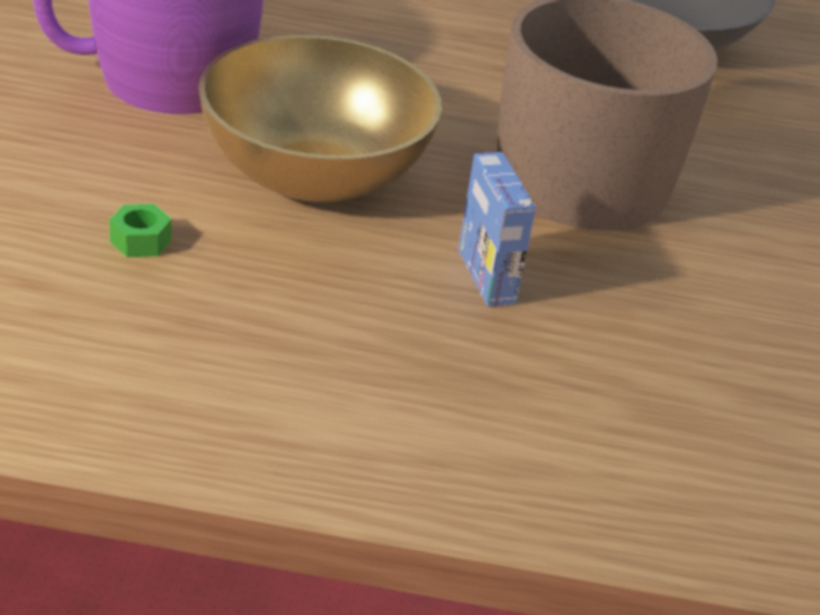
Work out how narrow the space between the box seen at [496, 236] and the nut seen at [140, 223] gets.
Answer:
5.6 in
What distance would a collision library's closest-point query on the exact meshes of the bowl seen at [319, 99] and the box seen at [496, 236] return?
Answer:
1.4 in
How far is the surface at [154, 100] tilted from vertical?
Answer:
13 degrees
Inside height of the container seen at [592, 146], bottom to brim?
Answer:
3.2 in
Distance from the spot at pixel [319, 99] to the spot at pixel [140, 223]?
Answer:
5.6 in
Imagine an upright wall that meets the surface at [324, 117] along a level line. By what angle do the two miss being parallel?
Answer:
50 degrees
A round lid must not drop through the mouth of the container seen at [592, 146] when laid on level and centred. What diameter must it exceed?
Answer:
3.9 in
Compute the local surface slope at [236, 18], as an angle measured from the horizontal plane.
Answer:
88 degrees
